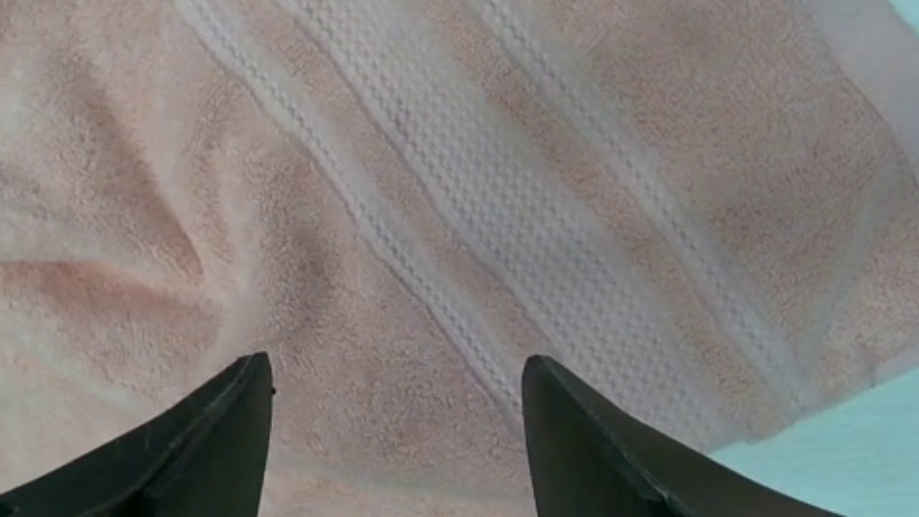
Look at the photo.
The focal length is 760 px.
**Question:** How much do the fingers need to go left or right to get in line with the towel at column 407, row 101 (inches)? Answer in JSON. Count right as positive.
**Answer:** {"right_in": 0.1}

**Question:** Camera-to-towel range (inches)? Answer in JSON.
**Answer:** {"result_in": 8.0}

